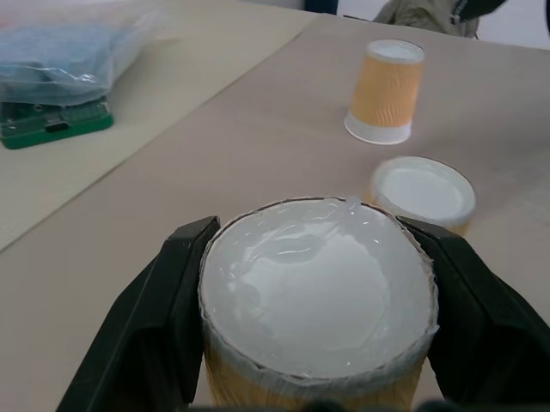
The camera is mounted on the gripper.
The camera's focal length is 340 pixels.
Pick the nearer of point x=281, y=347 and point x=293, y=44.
point x=281, y=347
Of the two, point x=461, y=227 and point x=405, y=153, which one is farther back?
point x=405, y=153
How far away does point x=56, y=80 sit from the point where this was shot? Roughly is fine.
approx. 31 centimeters
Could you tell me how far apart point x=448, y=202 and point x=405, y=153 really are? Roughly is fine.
approx. 18 centimeters
